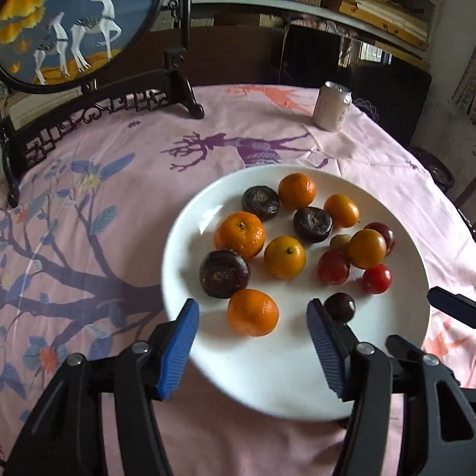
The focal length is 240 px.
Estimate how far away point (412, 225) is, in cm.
27.6
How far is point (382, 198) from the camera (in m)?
0.30
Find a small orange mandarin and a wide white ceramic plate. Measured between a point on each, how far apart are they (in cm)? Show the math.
Small orange mandarin: pixel (252, 312), depth: about 15.4 cm
Wide white ceramic plate: pixel (282, 370), depth: about 16.2 cm
Difference across the image: about 5.7 cm
Depth difference = 16.2 - 15.4 = 0.8 cm
Distance = sqrt(difference across the image^2 + depth difference^2) = sqrt(5.7^2 + 0.8^2) = 5.8 cm
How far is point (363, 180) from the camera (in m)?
0.31
